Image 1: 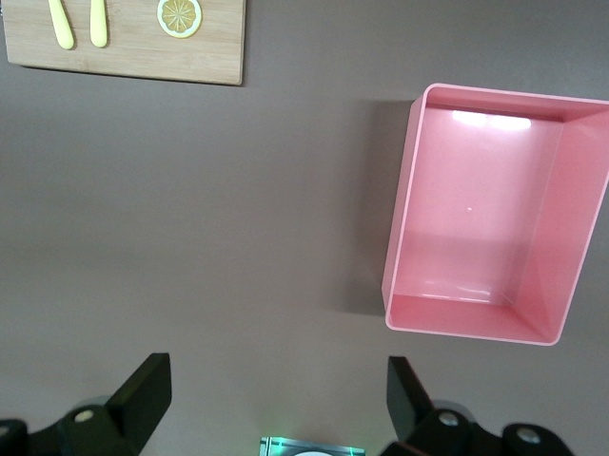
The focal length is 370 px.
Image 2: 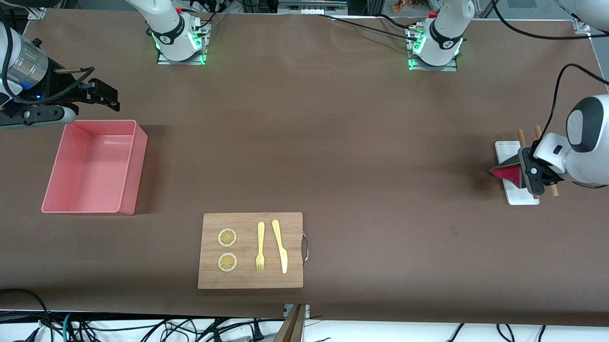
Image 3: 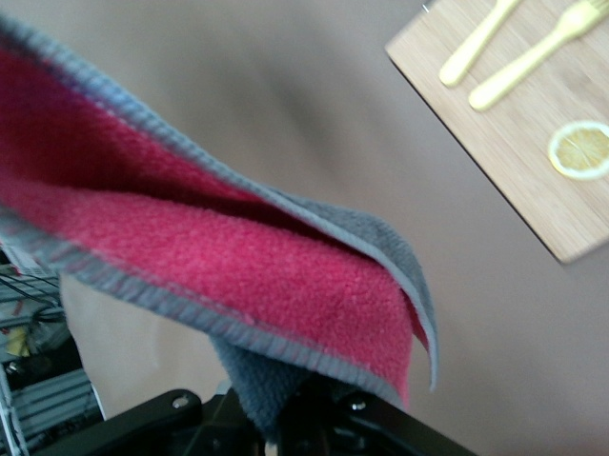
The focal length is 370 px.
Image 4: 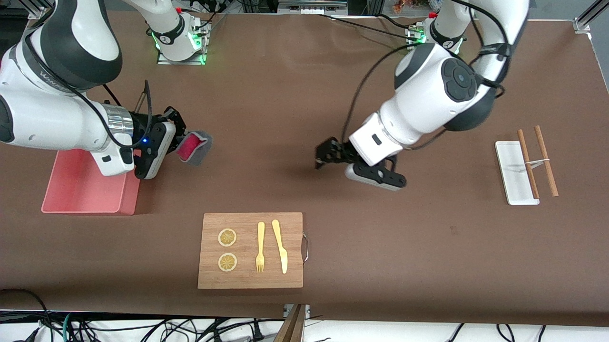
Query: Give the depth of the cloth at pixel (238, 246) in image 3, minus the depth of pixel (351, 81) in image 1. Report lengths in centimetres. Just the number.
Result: -41.6
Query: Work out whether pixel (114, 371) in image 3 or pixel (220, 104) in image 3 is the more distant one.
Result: pixel (114, 371) in image 3
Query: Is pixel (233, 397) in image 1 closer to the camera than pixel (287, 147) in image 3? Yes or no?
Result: No.
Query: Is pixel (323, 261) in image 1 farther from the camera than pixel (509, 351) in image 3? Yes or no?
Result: Yes.
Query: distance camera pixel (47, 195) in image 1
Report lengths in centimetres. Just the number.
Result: 57.6
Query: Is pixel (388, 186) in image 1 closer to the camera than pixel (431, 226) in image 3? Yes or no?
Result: No.
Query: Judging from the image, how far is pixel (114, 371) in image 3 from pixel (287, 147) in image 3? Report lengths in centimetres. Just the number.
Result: 58.8
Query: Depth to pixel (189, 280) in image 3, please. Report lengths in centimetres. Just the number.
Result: 9.0
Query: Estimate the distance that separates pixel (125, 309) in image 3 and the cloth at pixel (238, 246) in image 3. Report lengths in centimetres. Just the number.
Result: 73.6
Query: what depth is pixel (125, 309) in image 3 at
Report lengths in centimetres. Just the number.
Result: 73.7
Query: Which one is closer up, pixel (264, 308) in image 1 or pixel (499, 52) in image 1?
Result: pixel (499, 52) in image 1
